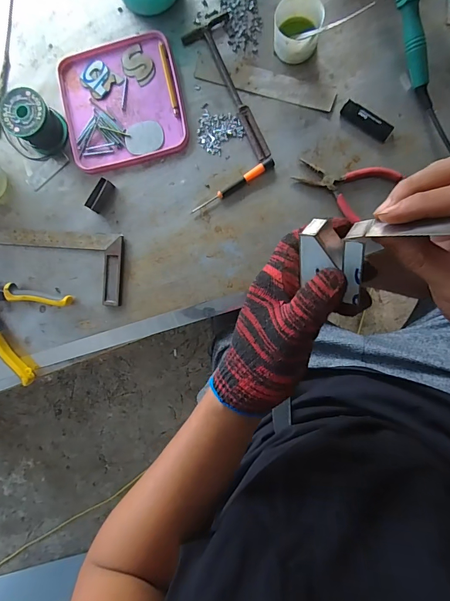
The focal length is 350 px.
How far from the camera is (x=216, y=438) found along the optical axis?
1.007 ft

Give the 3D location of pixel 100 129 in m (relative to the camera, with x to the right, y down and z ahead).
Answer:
(-0.199, -0.273, 0.560)

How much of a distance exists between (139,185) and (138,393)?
3.218 feet

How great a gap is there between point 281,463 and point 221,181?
15.80 inches

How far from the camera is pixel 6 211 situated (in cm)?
57.9

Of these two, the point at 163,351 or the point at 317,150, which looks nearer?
the point at 317,150

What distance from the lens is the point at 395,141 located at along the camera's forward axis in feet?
1.73

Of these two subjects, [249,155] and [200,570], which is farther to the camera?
[249,155]

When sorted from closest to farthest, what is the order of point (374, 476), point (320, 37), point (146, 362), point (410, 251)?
1. point (410, 251)
2. point (374, 476)
3. point (320, 37)
4. point (146, 362)

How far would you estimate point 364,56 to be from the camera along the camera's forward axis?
0.53 m

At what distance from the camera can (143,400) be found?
1.36 metres

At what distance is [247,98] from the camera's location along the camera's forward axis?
1.779ft

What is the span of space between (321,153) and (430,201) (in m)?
0.36

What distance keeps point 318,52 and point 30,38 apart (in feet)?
1.52

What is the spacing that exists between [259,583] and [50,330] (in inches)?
19.01

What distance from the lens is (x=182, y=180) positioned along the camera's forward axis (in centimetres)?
55.2

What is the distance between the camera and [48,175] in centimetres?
57.8

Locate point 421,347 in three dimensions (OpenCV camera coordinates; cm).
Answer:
(28.2, 6.7, 51.7)

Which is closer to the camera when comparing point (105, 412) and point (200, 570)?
point (200, 570)

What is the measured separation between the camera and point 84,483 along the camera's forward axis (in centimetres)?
138.3

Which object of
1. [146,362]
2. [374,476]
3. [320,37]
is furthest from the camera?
[146,362]

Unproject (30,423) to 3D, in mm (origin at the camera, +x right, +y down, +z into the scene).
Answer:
(-768, 484, 1382)

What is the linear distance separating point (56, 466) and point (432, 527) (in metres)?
1.45
